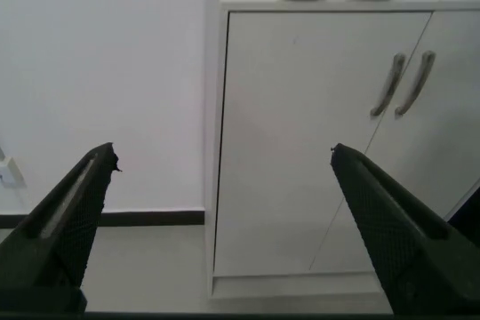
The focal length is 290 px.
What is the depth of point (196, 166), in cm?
89.9
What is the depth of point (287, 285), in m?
0.922
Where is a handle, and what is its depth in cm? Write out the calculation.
Pixel: (428, 56)
Edge pixels: (400, 115), (432, 52)
Size in the image = √((432 − 400)² + (115 − 52)²) = 71 px
Physical size ≈ 10.0 cm
Depth = focal length × physical size / size in the image = 290 × 10.0 / 71 = 40.8 cm
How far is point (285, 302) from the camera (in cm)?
89.6
